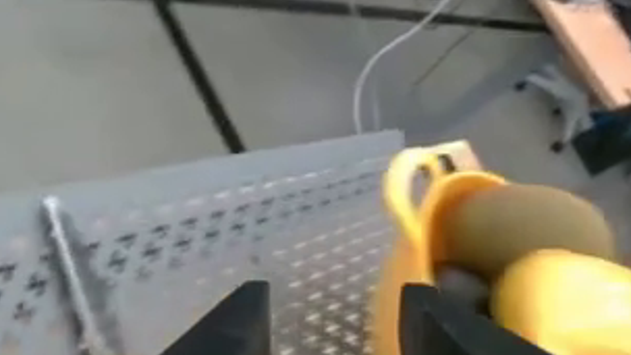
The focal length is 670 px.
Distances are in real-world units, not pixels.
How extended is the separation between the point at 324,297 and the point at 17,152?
131.7 centimetres

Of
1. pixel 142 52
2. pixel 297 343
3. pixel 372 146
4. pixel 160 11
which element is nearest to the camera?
pixel 297 343

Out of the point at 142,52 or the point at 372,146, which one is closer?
the point at 372,146

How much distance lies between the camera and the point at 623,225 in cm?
364.1

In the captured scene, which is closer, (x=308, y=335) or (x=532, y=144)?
(x=308, y=335)

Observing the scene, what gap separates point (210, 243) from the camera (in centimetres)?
27.3

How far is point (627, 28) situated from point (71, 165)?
192.9 centimetres

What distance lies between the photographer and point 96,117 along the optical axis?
64.61 inches

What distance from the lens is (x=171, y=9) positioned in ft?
6.775

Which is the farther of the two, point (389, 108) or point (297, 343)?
point (389, 108)

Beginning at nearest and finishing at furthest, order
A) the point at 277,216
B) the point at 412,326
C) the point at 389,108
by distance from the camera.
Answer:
the point at 412,326
the point at 277,216
the point at 389,108

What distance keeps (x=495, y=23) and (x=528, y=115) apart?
0.591 metres

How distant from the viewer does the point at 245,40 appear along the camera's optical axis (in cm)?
224.6

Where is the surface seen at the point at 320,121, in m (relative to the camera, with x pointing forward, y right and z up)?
(2.293, 0.014, 0.188)

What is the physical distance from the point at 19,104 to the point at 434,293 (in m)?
1.580

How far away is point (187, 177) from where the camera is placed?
28.4cm

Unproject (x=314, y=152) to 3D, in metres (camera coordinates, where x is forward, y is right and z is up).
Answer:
(0.357, -0.001, 0.013)

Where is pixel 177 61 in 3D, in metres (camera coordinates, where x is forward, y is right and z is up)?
(1.959, -0.406, 0.339)

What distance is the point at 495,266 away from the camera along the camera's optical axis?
27.5 cm

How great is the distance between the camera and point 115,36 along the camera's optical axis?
183.6 centimetres

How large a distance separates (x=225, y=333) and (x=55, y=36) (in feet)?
5.821

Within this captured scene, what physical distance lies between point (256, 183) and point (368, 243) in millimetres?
72

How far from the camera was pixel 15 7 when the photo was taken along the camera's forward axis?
1653 millimetres
